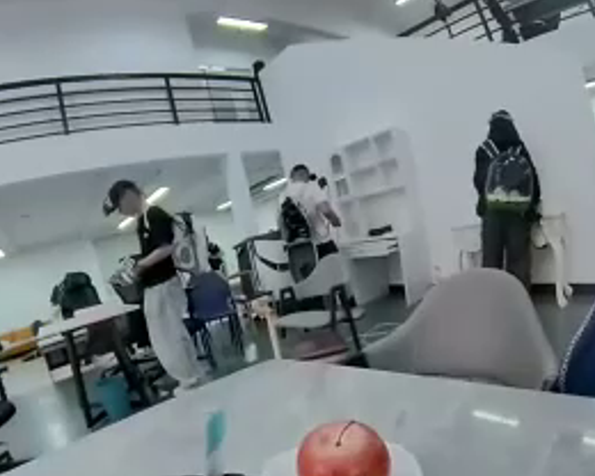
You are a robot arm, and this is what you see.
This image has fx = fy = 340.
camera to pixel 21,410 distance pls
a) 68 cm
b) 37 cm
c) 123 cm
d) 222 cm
d
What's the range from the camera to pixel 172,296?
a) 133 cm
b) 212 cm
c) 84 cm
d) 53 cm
b
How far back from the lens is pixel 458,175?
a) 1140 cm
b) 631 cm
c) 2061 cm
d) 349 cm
d
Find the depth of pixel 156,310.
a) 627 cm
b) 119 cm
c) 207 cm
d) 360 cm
c
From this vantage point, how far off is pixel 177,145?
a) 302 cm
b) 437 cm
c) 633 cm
b
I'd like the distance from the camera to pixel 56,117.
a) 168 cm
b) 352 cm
b
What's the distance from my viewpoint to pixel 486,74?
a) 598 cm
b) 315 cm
b
